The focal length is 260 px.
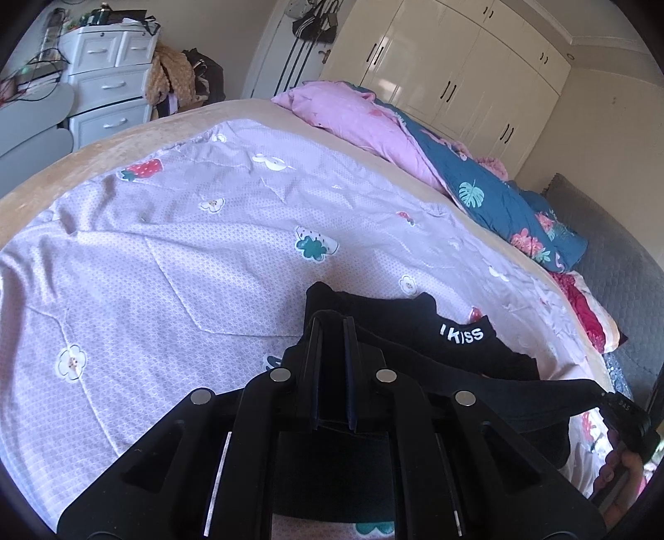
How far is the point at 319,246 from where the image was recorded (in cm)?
30.9

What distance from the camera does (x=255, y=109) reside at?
846mm

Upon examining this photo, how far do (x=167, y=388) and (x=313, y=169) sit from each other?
1.516 ft

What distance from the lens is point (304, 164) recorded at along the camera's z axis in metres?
0.493

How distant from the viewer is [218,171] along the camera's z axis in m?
0.365

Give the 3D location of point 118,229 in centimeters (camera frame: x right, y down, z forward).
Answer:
(-23.3, -3.9, 20.7)

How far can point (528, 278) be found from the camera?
640 millimetres

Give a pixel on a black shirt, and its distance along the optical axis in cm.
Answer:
(419,315), 29.7 cm

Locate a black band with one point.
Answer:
(518,398)

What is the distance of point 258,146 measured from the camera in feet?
1.594

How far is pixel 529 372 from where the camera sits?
29.1 centimetres

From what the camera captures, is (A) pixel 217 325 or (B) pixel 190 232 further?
(B) pixel 190 232

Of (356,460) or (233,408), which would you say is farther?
(356,460)

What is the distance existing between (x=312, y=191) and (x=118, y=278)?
0.338m

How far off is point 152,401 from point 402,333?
0.816 feet

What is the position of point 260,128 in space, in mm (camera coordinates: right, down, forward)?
(-158, -303, 499)

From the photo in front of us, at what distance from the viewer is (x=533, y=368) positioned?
29.9 centimetres

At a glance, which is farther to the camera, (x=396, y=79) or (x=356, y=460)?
(x=396, y=79)

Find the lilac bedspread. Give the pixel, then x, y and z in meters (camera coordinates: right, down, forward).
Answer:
[186, 249], at (-0.143, -0.016, 0.224)

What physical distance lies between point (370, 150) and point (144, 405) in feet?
3.525
